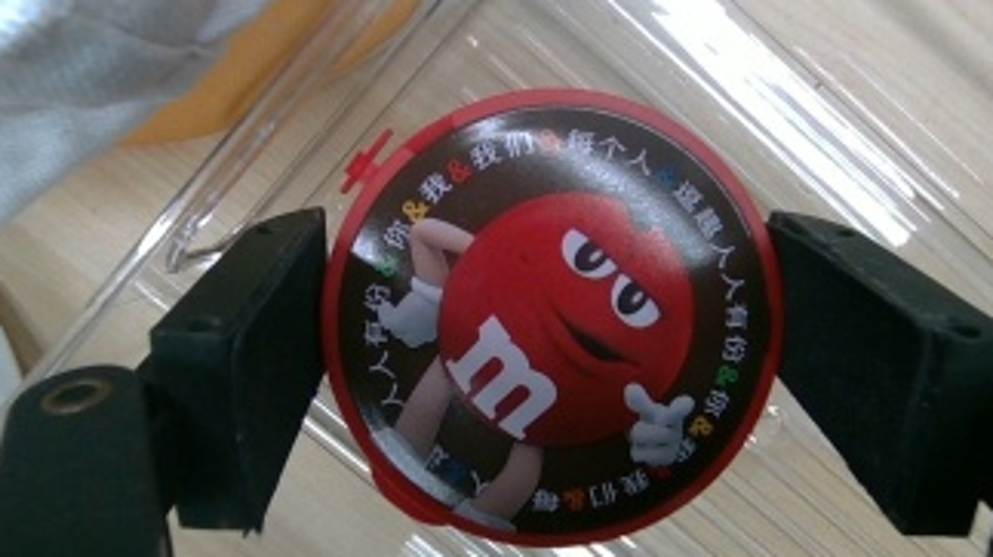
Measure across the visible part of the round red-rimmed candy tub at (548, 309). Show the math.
Real span ≈ 5.4 cm
Edge pixels: (324, 316), (782, 316)
Apparent span = 782 − 324 = 458 px
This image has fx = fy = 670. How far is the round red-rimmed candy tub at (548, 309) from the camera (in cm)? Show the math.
Distance = focal length × real span ÷ apparent span = 670 × 5.4 ÷ 458 = 7.9 cm
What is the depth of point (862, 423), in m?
0.075
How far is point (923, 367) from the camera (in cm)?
6.6
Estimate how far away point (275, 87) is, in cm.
16.6
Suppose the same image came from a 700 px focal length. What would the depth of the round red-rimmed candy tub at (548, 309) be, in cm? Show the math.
Distance = focal length × real span ÷ apparent span = 700 × 5.4 ÷ 458 = 8.3 cm
